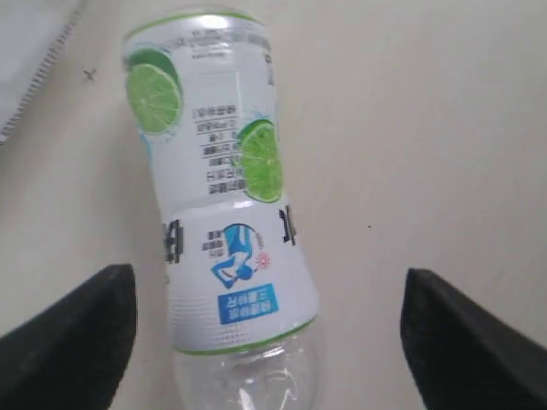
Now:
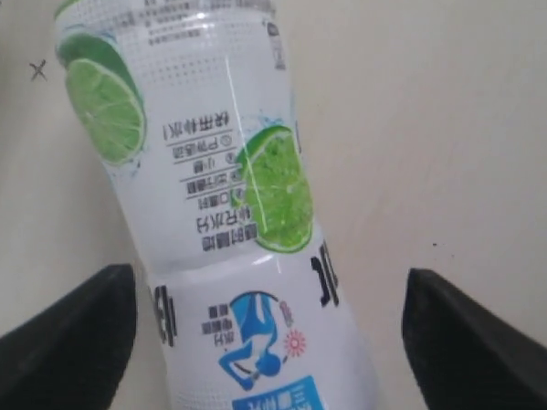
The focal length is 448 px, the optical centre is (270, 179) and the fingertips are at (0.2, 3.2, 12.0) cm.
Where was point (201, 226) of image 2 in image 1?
[209, 177]
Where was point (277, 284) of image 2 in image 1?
[255, 221]
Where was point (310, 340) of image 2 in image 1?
[273, 260]
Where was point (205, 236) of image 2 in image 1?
[211, 184]
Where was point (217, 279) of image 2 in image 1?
[216, 214]
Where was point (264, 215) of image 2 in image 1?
[251, 175]
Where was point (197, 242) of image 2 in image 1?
[205, 187]
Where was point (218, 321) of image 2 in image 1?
[213, 242]
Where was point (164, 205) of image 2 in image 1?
[185, 162]
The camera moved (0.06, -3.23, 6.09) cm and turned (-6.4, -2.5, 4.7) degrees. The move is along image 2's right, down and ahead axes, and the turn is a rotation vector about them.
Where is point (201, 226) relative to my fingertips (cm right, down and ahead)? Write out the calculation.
Match in image 1: (209, 177)
Lens distortion: small
With the camera's turn undone = (209, 177) rotated by (6.4, 2.5, -4.7) degrees = (226, 131)
Parallax in y = 131 - 226 = -95 px
Pixels from centre = 131 - 179 = -48 px
Depth = (focal length * move down - pixels from centre * move ahead) / parallax = (448 * (-3.23) - (-48) * 6.09) / (-95) = (-1447.04 - (-292.32)) / (-95) = -1154.72 / (-95) = 12.2 cm
Right of the camera = (x - centre x) * depth / focal length = (201 - 270) * 12.2 / 448 = -1.9 cm
Down from the camera = (y - centre y) * depth / focal length = (226 - 179) * 12.2 / 448 = 1.3 cm
Offset = (right, down, depth) - fingertips = (-1.9, 1.3, 12.2) - (0.2, 3.2, 12.0) = (-2.1, -1.9, 0.2) cm
Would closing now pinch that exact spot? maybe
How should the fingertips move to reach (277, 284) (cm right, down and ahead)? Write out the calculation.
Match in image 1: (255, 221)
Lens distortion: small
With the camera's turn undone = (255, 221) rotated by (6.4, 2.5, -4.7) degrees = (276, 171)
Parallax in y = 171 - 284 = -113 px
Pixels from centre = 171 - 179 = -8 px
Depth = (focal length * move down - pixels from centre * move ahead) / parallax = (448 * (-3.23) - (-8) * 6.09) / (-113) = (-1447.04 - (-48.72)) / (-113) = -1398.32 / (-113) = 12.4 cm
Right of the camera = (x - centre x) * depth / focal length = (277 - 270) * 12.4 / 448 = 0.2 cm
Down from the camera = (y - centre y) * depth / focal length = (284 - 179) * 12.4 / 448 = 2.9 cm
Offset = (right, down, depth) - fingertips = (0.2, 2.9, 12.4) - (0.2, 3.2, 12.0) = (0.0, -0.3, 0.4) cm
Would closing now pinch that exact spot? maybe
